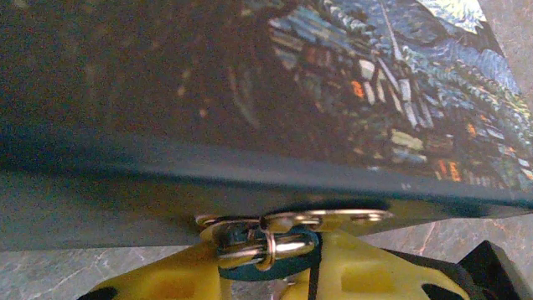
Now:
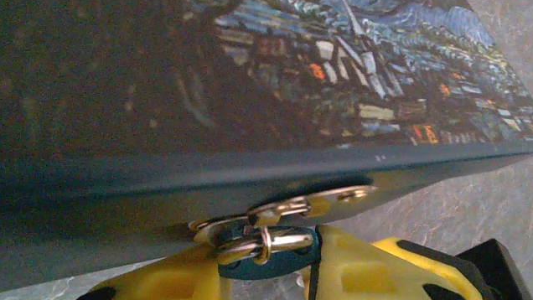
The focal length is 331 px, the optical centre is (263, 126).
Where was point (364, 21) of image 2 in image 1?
moved
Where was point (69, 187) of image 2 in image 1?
on the gripper
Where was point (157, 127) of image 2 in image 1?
moved
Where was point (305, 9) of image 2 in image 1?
moved
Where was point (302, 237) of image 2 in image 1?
moved
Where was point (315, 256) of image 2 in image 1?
on the gripper
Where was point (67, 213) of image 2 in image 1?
on the gripper
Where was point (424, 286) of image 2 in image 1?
on the gripper
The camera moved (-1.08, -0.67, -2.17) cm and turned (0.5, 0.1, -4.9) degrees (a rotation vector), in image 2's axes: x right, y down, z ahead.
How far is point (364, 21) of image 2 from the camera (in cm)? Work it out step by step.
Same point in image 1: it moved, so can't triangulate
Depth by eye ≈ 7.2 cm
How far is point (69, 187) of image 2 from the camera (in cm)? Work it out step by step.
Same point in image 1: it moves with the camera, so can't triangulate
Depth by eye ≈ 3.8 cm
